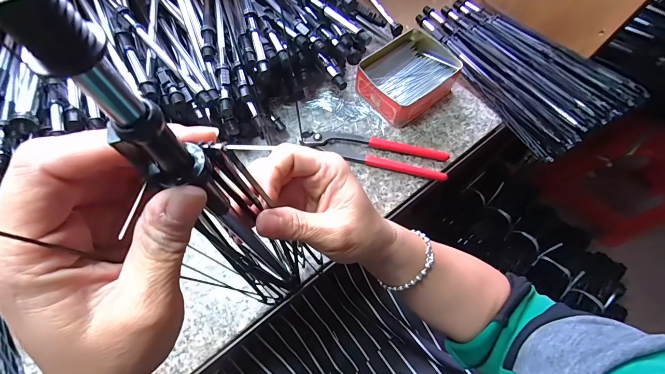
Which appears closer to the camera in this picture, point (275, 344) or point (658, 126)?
point (275, 344)

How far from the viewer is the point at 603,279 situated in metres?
1.016

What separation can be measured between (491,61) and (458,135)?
5.71 inches

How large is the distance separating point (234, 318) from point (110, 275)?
25.4 centimetres

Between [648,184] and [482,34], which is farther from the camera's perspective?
[648,184]

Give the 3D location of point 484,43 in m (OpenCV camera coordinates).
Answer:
(0.244, -0.230, 0.503)

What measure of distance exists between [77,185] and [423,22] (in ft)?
1.912

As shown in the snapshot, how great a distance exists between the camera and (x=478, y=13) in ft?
1.779

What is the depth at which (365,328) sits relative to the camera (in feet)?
1.666

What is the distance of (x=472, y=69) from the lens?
48.9cm

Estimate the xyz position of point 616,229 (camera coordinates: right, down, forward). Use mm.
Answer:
(1244, 185, 1376)

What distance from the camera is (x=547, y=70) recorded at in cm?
45.7

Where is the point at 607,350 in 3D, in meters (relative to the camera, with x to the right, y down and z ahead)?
(0.194, 0.115, 0.222)

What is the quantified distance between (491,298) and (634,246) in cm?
167.0

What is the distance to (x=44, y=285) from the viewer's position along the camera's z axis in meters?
0.104

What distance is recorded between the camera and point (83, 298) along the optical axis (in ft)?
0.372

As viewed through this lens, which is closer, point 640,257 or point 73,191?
point 73,191

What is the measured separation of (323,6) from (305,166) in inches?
11.95

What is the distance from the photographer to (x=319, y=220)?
20.1 cm

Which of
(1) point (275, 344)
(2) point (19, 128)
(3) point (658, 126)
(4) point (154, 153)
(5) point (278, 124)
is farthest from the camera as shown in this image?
(3) point (658, 126)

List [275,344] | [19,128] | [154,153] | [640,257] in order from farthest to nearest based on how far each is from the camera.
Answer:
[640,257], [275,344], [19,128], [154,153]

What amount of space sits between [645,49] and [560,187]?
108.9cm

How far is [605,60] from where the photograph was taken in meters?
0.476
